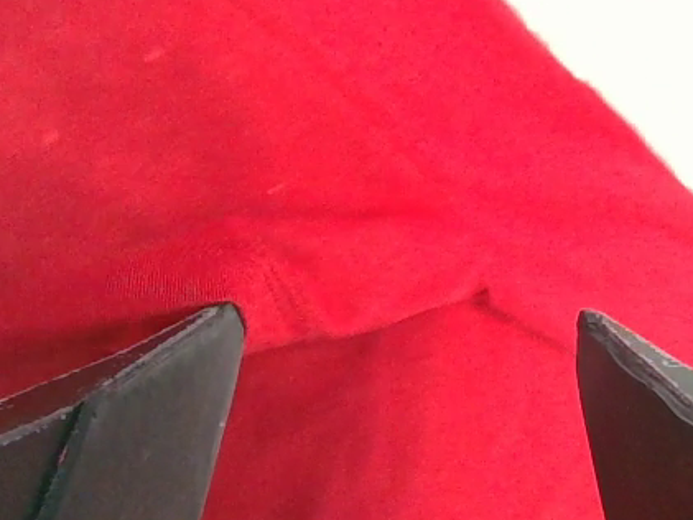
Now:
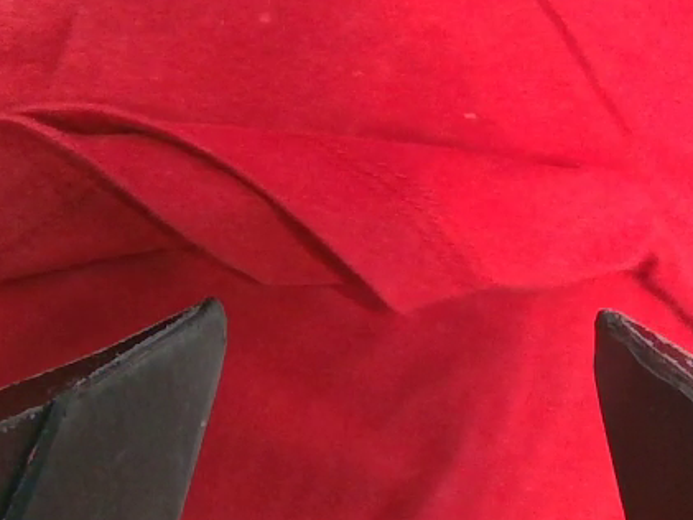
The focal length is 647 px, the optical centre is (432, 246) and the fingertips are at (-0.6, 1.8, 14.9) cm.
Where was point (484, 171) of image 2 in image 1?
[297, 233]
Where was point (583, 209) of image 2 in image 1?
[405, 251]
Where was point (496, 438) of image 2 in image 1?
[363, 475]
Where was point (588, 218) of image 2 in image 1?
[412, 258]
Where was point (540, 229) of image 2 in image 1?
[366, 274]
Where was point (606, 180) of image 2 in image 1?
[423, 222]
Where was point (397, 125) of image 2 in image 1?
[204, 208]
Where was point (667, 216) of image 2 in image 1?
[493, 245]
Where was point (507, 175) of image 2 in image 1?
[321, 233]
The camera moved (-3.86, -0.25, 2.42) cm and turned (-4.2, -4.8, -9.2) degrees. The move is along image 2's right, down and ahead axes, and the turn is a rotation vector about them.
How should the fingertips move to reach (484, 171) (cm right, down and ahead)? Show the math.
In image 1: (297, 233)
Lens distortion: small
With the camera's turn undone = (297, 233) rotated by (4.2, 4.8, 9.2) degrees = (360, 169)
Shift in x = 360 - 484 = -124 px
Pixels from centre = 360 - 432 = -72 px
Depth = (focal length × move right - pixels from centre × move ahead) / shift = (647 × (-3.86) - (-72) × 2.42) / (-124) = (-2497.42 - (-174.24)) / (-124) = -2323.18 / (-124) = 18.7 cm
Right of the camera = (x - centre x) × depth / focal length = (484 - 432) × 18.7 / 647 = 1.5 cm
Down from the camera = (y - centre y) × depth / focal length = (171 - 246) × 18.7 / 647 = -2.2 cm
Offset = (right, down, depth) - fingertips = (1.5, -2.2, 18.7) - (-0.6, 1.8, 14.9) = (2.1, -4.0, 3.8) cm
Between the fingers? no
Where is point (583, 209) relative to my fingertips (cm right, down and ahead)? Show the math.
In image 1: (405, 251)
Lens distortion: small
With the camera's turn undone = (405, 251) rotated by (4.2, 4.8, 9.2) degrees = (462, 204)
Shift in x = 462 - 583 = -121 px
Pixels from centre = 462 - 432 = 30 px
Depth = (focal length × move right - pixels from centre × move ahead) / shift = (647 × (-3.86) - 30 × 2.42) / (-121) = (-2497.42 - 72.6) / (-121) = -2570.02 / (-121) = 21.2 cm
Right of the camera = (x - centre x) × depth / focal length = (583 - 432) × 21.2 / 647 = 4.9 cm
Down from the camera = (y - centre y) × depth / focal length = (209 - 246) × 21.2 / 647 = -1.2 cm
Offset = (right, down, depth) - fingertips = (4.9, -1.2, 21.2) - (-0.6, 1.8, 14.9) = (5.5, -3.0, 6.3) cm
Between the fingers? no
